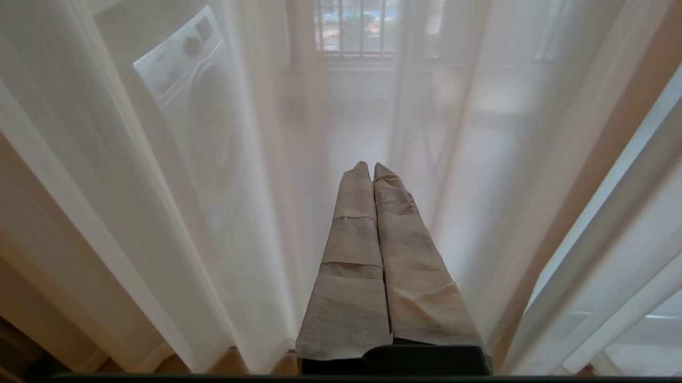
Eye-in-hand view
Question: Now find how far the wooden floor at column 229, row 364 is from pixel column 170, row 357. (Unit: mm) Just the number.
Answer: 204

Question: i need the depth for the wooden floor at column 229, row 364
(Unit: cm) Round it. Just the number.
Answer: 108

